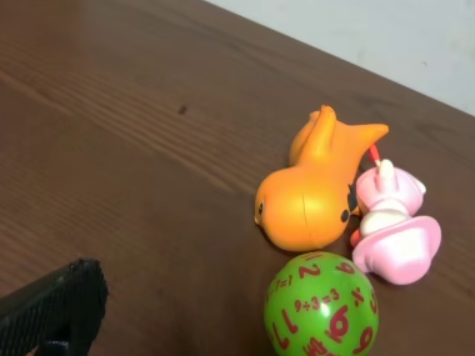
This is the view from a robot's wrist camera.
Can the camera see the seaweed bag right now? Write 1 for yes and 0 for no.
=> 0
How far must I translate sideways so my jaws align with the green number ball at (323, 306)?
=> 0.017 m right.
